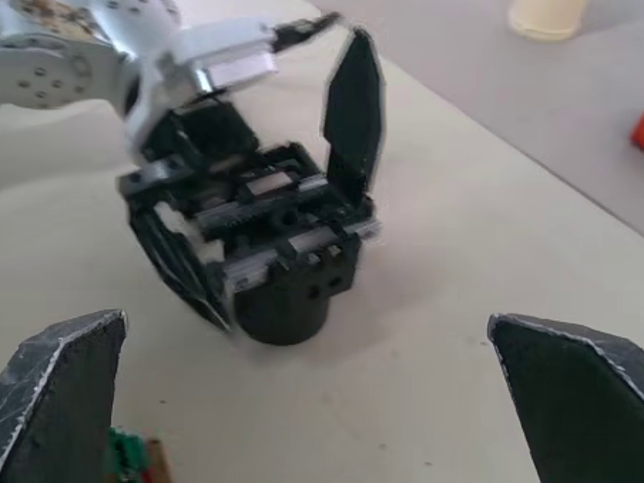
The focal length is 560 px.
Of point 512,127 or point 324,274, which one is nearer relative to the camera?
point 324,274

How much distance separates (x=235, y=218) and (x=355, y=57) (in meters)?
0.07

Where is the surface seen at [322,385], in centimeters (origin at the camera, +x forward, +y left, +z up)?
(24.3, 0.0, -6.3)

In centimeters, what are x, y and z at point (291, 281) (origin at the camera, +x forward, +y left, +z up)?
(22.1, 1.2, -1.6)

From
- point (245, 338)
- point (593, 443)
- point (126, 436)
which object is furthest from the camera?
point (245, 338)

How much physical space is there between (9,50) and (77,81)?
0.113 feet

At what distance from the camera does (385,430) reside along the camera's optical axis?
0.23 metres

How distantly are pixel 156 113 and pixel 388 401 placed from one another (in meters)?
0.16

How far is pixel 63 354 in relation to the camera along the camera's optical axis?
0.07 m

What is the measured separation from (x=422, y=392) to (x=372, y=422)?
0.089 feet

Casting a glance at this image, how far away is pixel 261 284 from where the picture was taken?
22.1 cm

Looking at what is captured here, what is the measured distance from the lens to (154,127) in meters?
0.25

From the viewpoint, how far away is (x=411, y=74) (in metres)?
0.43

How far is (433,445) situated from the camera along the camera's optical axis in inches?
8.97

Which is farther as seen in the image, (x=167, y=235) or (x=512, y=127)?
(x=512, y=127)

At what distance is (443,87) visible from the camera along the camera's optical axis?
0.42 m

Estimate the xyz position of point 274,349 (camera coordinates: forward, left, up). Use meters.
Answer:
(0.255, 0.022, -0.050)

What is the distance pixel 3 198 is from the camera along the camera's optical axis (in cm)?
30.5

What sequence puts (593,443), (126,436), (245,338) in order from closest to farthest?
(593,443) < (126,436) < (245,338)

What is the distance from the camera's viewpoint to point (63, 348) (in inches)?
2.89

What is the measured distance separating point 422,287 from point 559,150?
6.37 inches

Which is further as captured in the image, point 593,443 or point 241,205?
point 241,205

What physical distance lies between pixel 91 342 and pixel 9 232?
0.810 feet
